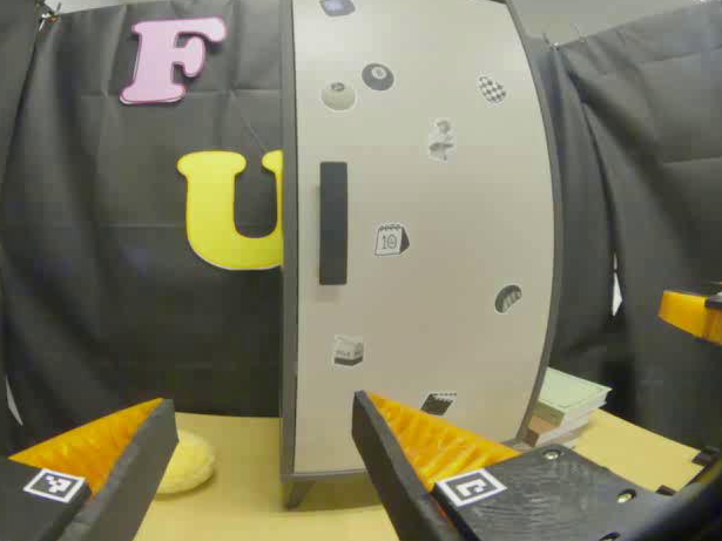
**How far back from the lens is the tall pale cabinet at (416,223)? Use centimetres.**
I'd say 46.0 cm.

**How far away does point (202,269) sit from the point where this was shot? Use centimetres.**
Looks like 81.4 cm.

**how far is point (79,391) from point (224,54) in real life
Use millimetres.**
Looks like 1138 mm.

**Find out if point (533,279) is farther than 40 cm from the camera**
Yes

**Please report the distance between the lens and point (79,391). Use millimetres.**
Estimated at 737 mm.

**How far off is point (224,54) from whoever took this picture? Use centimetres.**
It's roughly 81.9 cm from the lens.

